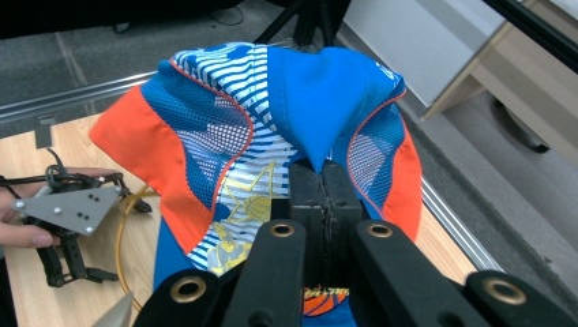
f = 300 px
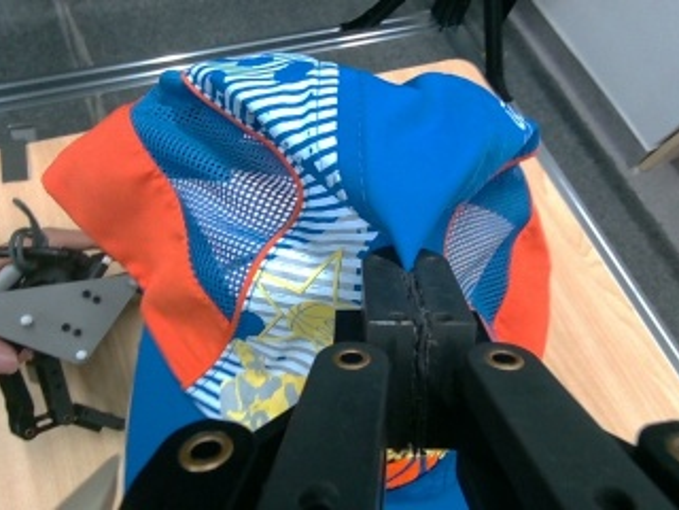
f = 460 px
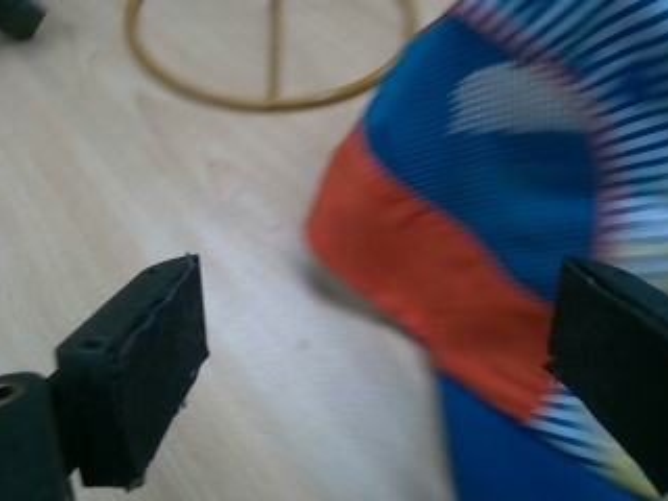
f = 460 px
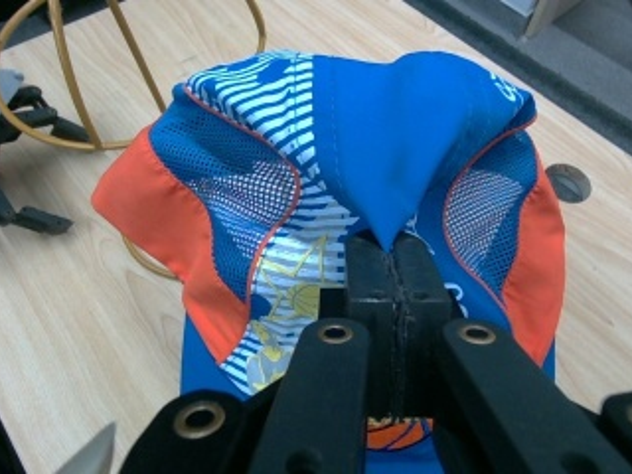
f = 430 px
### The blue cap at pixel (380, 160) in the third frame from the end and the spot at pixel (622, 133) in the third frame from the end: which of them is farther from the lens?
The spot at pixel (622, 133) in the third frame from the end

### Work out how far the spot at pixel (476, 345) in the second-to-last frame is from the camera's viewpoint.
142 mm

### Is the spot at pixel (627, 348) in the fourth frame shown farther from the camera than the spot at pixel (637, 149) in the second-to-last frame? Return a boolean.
True

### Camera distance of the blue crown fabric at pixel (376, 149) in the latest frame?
117 mm

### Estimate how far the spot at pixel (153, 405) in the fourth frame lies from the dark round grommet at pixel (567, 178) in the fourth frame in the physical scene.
437 mm

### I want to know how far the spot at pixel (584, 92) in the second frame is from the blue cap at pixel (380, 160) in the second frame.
1649 mm

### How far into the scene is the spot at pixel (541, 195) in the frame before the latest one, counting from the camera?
121 mm

